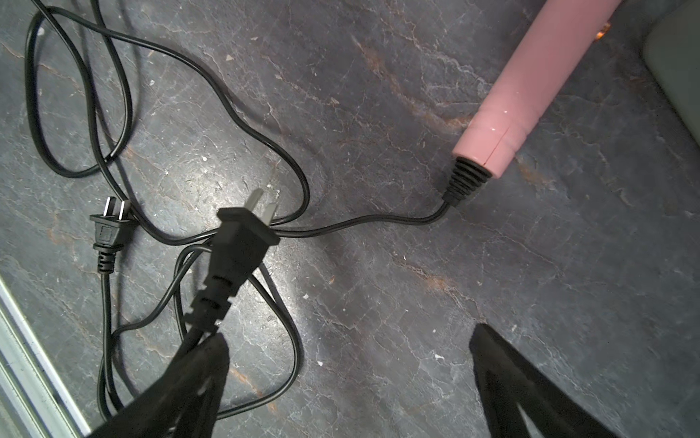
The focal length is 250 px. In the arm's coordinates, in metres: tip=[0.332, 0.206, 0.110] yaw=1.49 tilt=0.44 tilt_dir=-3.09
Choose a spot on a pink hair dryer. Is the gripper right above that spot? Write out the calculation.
Pink hair dryer: at (567, 26)
Spot straight below the gripper: (353, 277)
Error right in the picture ≈ 0.120 m
Error up in the picture ≈ 0.148 m
Picture right, in the arm's axes = (cos(yaw), sin(yaw)) = (cos(1.49), sin(1.49)) = (0.081, 0.997)
Picture up, in the arm's axes = (-sin(yaw), cos(yaw)) = (-0.997, 0.081)
Move = error right × picture right + error up × picture up = 0.120 × (0.081, 0.997) + 0.148 × (-0.997, 0.081) = (-0.138, 0.132) m
New position = tip + move = (0.332, 0.206) + (-0.138, 0.132) = (0.194, 0.338) m
Distance to move = √((-0.138)² + 0.132²) = 0.191 m
Lined up (within 0.02 m)? 0.191 ≥ 0.02, so no
